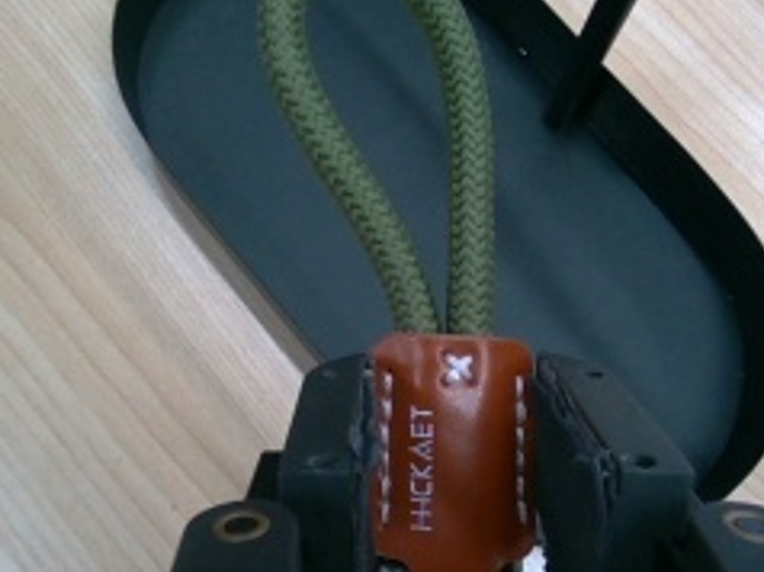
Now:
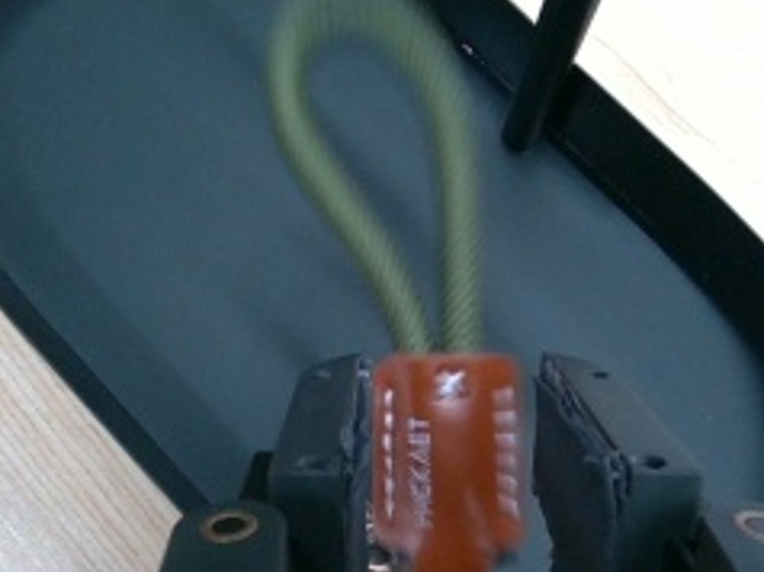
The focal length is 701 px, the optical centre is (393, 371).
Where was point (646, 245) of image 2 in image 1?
[645, 203]
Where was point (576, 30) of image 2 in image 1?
[607, 40]
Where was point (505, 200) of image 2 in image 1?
[543, 163]
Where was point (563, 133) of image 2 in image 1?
[589, 117]
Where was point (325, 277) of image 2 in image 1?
[409, 208]
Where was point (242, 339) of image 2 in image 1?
[346, 247]
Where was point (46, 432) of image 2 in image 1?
[201, 302]
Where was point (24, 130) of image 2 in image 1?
[191, 85]
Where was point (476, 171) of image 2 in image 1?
[523, 141]
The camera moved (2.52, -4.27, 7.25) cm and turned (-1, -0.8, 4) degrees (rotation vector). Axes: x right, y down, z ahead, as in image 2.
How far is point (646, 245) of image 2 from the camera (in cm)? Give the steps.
Match in image 1: (645, 203)
Lens distortion: small
Corrected for the turn = (645, 203) rotated by (1, 0.8, -4) degrees = (644, 171)
Parallax in y = 171 - 245 = -74 px
Pixels from centre = 171 - 371 = -200 px
Depth = (focal length · move down - pixels from centre · move ahead) / parallax = (701 · (-4.27) - (-200) · 7.25) / (-74) = (-2993.27 - (-1450)) / (-74) = -1543.27 / (-74) = 20.9 cm
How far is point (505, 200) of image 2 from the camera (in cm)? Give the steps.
Match in image 1: (543, 163)
Lens distortion: small
Corrected for the turn = (543, 163) rotated by (1, 0.8, -4) degrees = (539, 139)
Parallax in y = 139 - 200 = -61 px
Pixels from centre = 139 - 371 = -232 px
Depth = (focal length · move down - pixels from centre · move ahead) / parallax = (701 · (-4.27) - (-232) · 7.25) / (-61) = (-2993.27 - (-1682)) / (-61) = -1311.27 / (-61) = 21.5 cm
